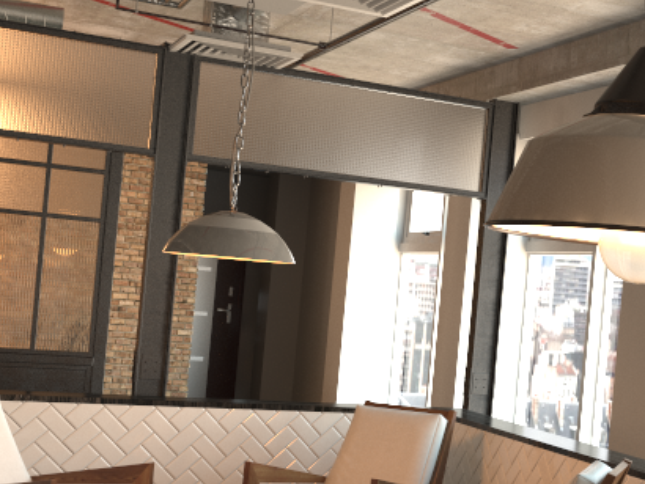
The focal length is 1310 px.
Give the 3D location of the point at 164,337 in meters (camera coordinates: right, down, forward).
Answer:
(-0.84, 0.54, 7.89)

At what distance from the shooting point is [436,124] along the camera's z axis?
27.3ft

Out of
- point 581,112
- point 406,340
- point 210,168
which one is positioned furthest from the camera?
point 210,168

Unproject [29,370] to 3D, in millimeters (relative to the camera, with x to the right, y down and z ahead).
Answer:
(-1696, 794, 8747)

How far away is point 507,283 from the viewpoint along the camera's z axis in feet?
30.5

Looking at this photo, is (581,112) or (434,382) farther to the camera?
(434,382)

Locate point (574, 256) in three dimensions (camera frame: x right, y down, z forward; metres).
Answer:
(1.65, 0.09, 8.66)

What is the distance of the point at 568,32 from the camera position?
25.4 ft

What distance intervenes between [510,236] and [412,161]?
1.33 m

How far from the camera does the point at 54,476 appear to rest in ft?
20.5

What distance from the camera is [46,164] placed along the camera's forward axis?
8.78m

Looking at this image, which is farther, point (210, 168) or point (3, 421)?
point (210, 168)

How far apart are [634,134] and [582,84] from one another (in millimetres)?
6940

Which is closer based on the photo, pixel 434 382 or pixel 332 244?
pixel 434 382

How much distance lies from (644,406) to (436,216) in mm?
4965

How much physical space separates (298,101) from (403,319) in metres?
4.15

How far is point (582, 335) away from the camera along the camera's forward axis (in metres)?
8.43

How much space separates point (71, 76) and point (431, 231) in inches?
170

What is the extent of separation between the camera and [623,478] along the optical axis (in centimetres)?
492

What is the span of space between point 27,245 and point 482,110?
2.85 metres

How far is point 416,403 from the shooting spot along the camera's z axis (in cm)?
1136

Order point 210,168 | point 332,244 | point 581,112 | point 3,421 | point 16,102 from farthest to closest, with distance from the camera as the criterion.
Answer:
point 210,168
point 332,244
point 581,112
point 16,102
point 3,421

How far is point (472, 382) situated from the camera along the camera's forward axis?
837cm
